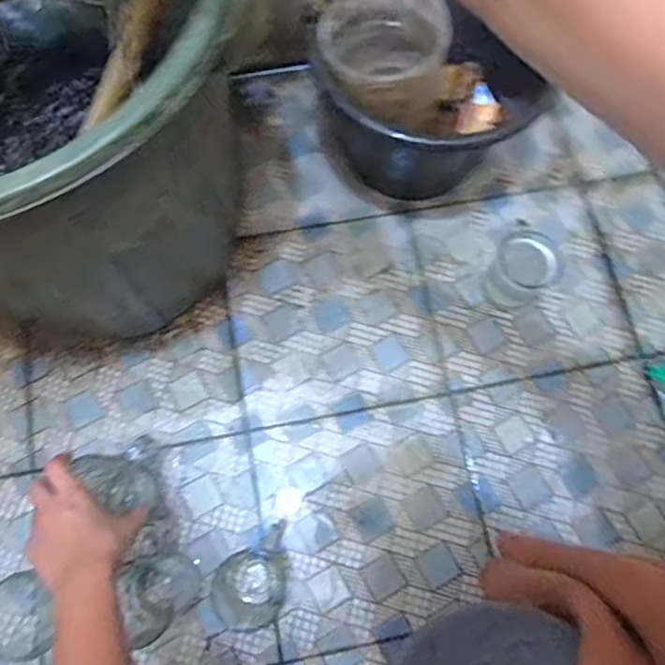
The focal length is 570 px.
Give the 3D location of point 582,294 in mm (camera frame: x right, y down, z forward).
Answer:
(318, -48, 724)

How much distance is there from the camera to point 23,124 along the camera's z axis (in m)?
0.568

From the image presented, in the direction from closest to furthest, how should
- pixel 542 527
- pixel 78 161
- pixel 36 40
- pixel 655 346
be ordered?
pixel 78 161 < pixel 36 40 < pixel 542 527 < pixel 655 346

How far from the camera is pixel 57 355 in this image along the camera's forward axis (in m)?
0.688

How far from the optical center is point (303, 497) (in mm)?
652

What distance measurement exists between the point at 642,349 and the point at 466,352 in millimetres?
222

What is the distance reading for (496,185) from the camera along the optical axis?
76.4 centimetres

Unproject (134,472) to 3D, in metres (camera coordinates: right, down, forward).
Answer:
(-0.198, 0.140, 0.569)

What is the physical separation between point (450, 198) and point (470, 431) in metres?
0.310

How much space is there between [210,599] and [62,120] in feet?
1.707

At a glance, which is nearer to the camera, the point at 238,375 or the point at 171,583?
the point at 171,583

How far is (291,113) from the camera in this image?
0.778 metres

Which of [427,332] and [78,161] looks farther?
[427,332]

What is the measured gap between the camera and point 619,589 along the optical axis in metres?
0.317

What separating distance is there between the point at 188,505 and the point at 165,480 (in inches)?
1.52

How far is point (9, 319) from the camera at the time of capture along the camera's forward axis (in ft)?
2.229

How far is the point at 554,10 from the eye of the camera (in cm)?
20.3

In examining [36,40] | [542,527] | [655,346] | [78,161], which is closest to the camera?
[78,161]

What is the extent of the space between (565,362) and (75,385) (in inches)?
23.46

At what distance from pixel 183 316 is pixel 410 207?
1.080 feet

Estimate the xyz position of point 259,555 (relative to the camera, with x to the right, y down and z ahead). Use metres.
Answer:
(-0.081, 0.248, 0.632)

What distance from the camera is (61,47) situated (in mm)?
578

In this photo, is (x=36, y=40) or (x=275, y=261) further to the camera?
(x=275, y=261)
